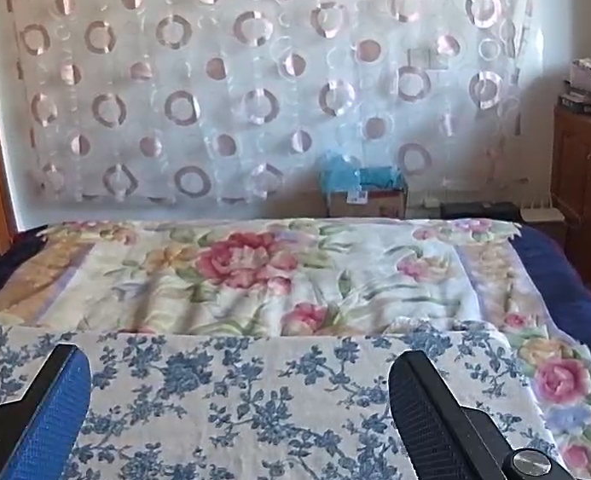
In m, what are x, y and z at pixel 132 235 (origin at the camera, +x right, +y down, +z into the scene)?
(-0.463, -0.010, 1.449)

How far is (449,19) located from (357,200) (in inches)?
32.29

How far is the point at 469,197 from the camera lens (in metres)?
2.135

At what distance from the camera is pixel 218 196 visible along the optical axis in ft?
7.292

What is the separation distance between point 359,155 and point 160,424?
186.0 centimetres

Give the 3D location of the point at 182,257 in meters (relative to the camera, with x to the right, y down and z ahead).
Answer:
(-0.292, 0.047, 1.337)

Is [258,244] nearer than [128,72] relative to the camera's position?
Yes

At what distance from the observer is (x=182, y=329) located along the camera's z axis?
1.013 m

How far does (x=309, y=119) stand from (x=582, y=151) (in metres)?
1.120

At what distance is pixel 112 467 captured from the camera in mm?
335

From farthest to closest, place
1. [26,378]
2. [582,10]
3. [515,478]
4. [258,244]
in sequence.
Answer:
1. [582,10]
2. [258,244]
3. [26,378]
4. [515,478]

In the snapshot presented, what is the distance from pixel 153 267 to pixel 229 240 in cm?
23.4

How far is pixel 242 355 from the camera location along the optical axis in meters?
0.468

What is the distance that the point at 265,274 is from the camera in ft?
4.066

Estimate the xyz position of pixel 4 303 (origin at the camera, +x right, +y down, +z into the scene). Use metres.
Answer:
(-0.625, 0.143, 1.008)

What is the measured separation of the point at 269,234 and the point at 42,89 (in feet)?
4.506

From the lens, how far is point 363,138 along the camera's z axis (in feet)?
6.931

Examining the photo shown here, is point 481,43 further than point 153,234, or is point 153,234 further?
point 481,43

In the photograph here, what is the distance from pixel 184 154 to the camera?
7.092 ft

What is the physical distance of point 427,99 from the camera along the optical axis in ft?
6.654

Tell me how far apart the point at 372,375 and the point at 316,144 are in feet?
5.806

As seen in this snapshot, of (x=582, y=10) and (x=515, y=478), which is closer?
(x=515, y=478)

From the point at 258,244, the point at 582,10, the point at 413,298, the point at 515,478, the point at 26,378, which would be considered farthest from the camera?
the point at 582,10
